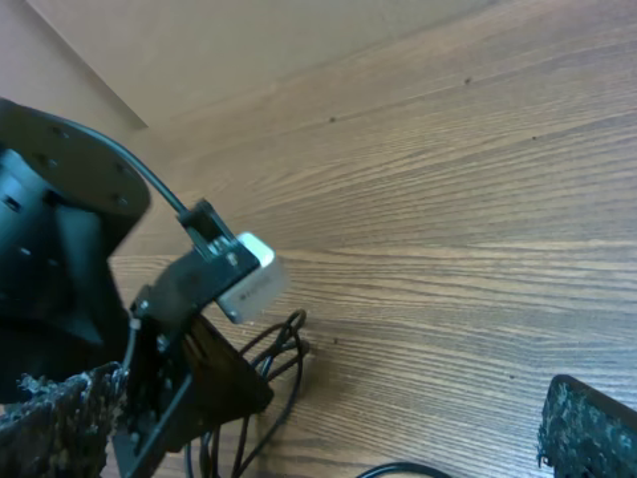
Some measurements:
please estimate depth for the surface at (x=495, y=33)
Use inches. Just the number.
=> 19.2
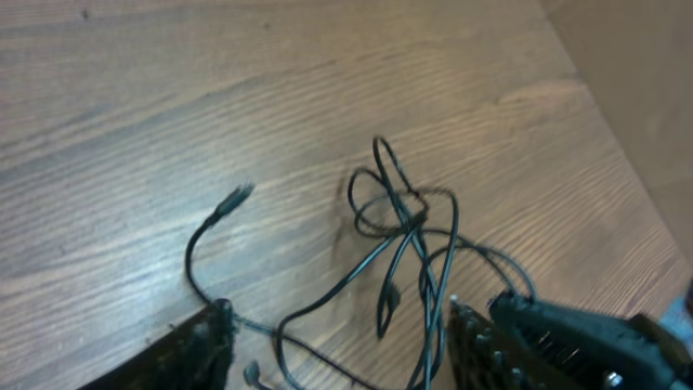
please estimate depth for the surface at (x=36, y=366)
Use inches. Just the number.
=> 10.2
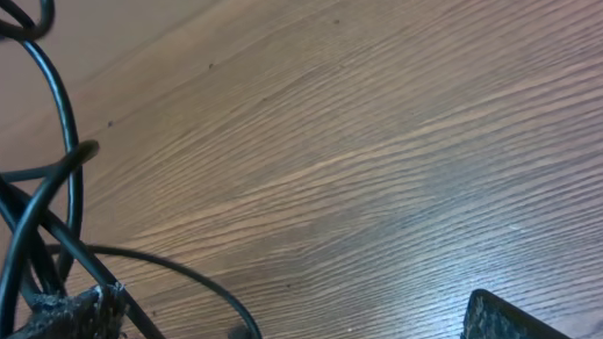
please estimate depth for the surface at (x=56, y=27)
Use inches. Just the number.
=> 23.7
